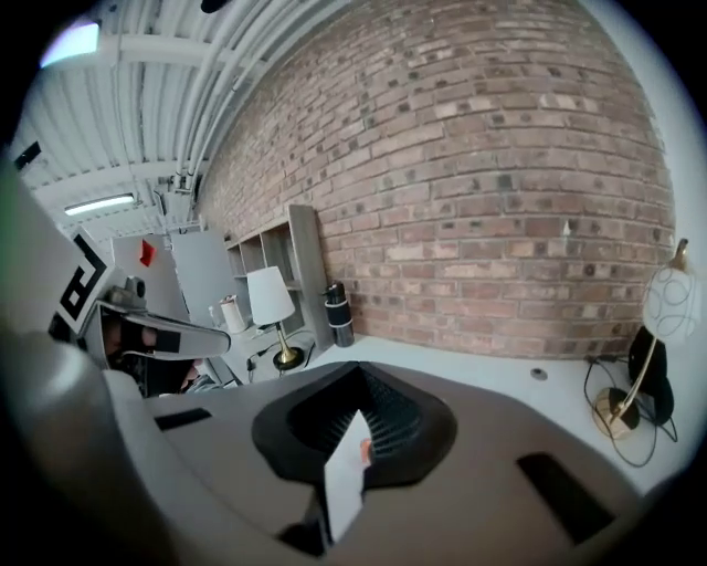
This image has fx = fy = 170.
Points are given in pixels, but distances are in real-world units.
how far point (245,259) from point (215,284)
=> 73.8 centimeters.
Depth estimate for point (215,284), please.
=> 127.5 centimeters.
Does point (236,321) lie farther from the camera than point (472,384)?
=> Yes.
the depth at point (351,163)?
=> 53.0 centimeters.
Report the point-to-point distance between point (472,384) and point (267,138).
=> 146.8 centimeters.
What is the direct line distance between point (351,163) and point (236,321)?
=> 106.8 centimeters.
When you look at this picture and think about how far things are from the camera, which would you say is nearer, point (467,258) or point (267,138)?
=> Point (467,258).
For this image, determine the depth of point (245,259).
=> 91.0 centimeters.
